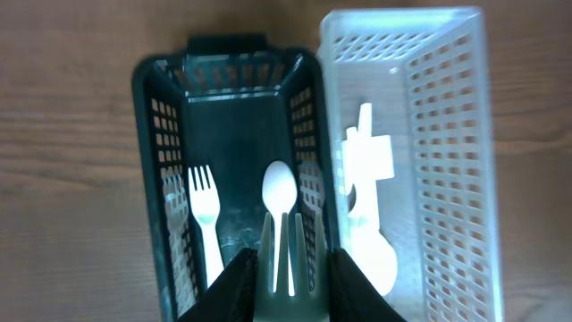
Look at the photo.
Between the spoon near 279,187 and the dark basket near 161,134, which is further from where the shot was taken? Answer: the spoon
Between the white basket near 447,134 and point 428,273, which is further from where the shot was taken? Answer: point 428,273
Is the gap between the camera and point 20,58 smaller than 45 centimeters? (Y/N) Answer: Y
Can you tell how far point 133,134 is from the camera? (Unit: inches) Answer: Around 10.4 inches.
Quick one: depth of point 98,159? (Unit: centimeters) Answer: Its depth is about 26.0 centimeters.
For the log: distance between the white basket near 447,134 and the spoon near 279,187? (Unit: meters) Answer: approx 0.158 meters
